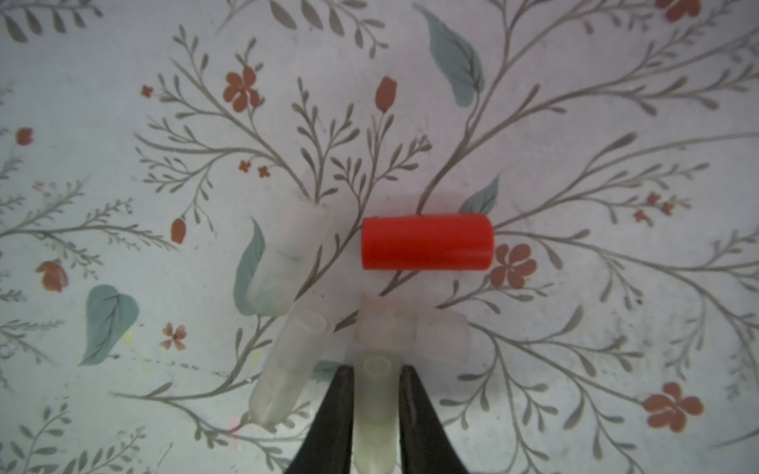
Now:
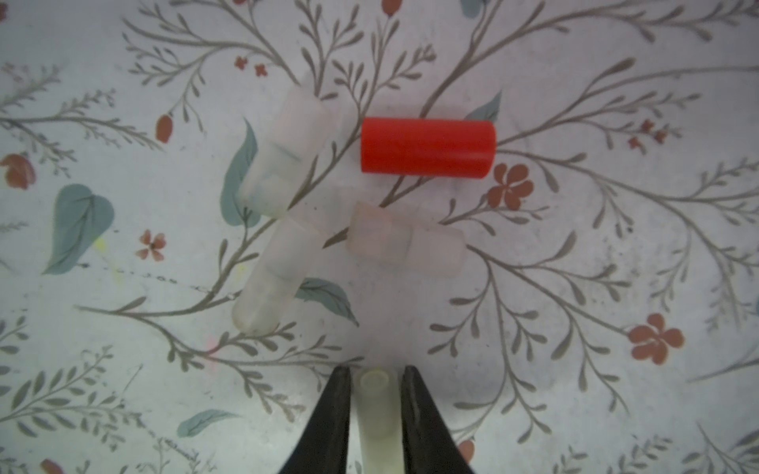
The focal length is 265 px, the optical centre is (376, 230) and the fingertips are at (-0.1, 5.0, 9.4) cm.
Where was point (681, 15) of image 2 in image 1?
[684, 86]
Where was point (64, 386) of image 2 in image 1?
[104, 464]
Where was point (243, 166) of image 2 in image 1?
[253, 261]
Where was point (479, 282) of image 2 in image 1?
[486, 358]
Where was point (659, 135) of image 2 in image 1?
[667, 206]
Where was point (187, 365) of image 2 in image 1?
[212, 442]
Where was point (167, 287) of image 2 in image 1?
[190, 373]
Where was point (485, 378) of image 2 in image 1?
[497, 448]
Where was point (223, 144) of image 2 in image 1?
[233, 241]
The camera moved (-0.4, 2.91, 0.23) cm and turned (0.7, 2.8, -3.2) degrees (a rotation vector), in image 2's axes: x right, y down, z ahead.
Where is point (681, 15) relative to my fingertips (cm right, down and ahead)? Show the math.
Match in image 1: (684, 86)
Lens distortion: small
Corrected for the turn = (684, 86) rotated by (-0.7, -2.8, 3.2) degrees = (660, 114)
Disparity in y = 114 − 15 = 99 px
Pixels from centre = 114 − 230 = -116 px
Depth = (focal length × move down − pixels from centre × move ahead) ÷ disparity = (265 × 2.91 − (-116) × 0.23) ÷ 99 = (771.15 − (-26.68)) ÷ 99 = 797.83 ÷ 99 = 8.1 cm
Right of the camera ≈ 9.3 cm
Down from the camera ≈ -6.1 cm
Offset = (right, down, depth) − fingertips = (9.3, -6.1, 8.1) − (-0.1, 5.0, 9.4) = (9.4, -11.1, -1.3) cm
Would the fingertips close on that exact spot? no
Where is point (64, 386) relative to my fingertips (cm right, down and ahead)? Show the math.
Match in image 1: (104, 464)
Lens distortion: small, but non-square pixels can throw off triangulation
Estimated depth ≈ 9.8 cm
Right of the camera ≈ -11.6 cm
Down from the camera ≈ 5.5 cm
Offset = (right, down, depth) − fingertips = (-11.6, 5.5, 9.8) − (-0.1, 5.0, 9.4) = (-11.5, 0.5, 0.4) cm
Would the fingertips close on that exact spot? no
